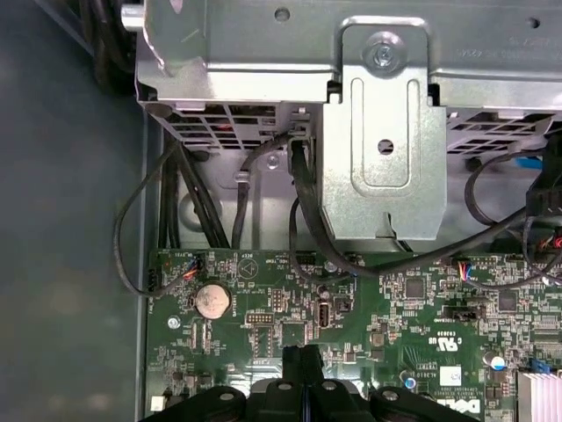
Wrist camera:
* **shallower of the surface at <435, 359> and the surface at <393, 65>:** surface at <393, 65>
* **the surface at <411, 52> observed depth (cm):** 14
* **lens-to-surface at <471, 17> distance (cm):** 14
* **farther from camera (the surface at <353, 40> vs the surface at <558, 181>):** surface at <558, 181>
* **measured depth of the surface at <495, 277> (cm):** 22
